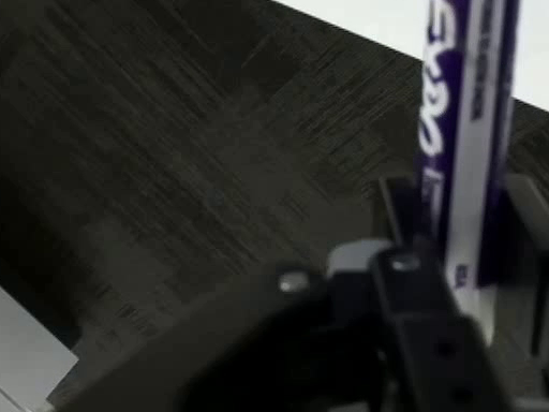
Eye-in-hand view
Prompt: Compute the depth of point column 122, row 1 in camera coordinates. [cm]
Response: 116.3

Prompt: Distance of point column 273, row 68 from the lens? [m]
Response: 1.114

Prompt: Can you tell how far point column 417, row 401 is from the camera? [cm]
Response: 8.9

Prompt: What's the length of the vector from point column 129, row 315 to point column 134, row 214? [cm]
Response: 27.1

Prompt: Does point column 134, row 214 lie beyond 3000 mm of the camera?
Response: no

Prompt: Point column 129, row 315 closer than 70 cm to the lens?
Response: no

